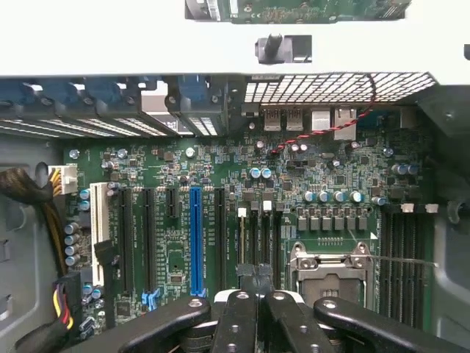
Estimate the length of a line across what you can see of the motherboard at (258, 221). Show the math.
Real size ≈ 31.2 cm
Edges: (66, 225), (428, 219)
Apparent size = √((428 - 66)² + (225 - 219)²) = 362 px
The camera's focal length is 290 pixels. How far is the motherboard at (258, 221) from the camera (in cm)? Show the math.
Depth = focal length · real size / apparent size = 290 · 31.2 / 362 = 25.0 cm
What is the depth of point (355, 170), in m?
0.250
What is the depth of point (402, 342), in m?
0.079
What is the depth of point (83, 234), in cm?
25.2
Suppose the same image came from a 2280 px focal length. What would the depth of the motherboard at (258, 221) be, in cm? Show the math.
Depth = focal length · real size / apparent size = 2280 · 31.2 / 362 = 196.5 cm
